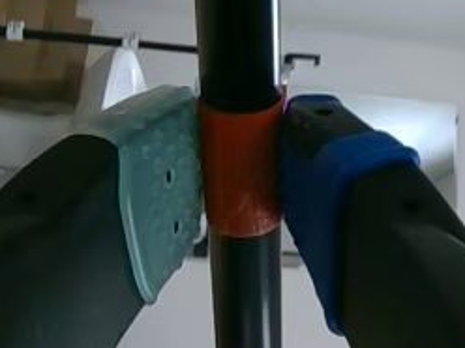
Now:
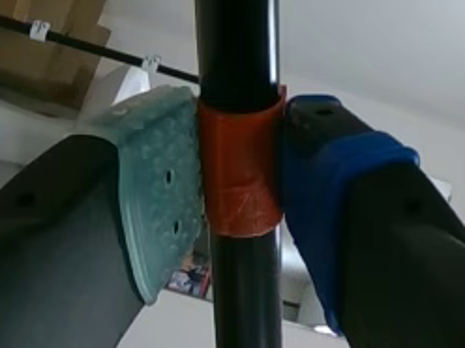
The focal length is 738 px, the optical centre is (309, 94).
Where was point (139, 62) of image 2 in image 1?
[120, 42]
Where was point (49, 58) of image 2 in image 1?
[36, 58]
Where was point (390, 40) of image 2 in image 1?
out of view
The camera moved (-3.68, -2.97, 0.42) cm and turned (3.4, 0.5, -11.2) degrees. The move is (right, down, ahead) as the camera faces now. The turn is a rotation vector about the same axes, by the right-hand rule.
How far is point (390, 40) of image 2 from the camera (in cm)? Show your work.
Match in image 1: out of view, so can't triangulate
Depth ≈ 219.9 cm
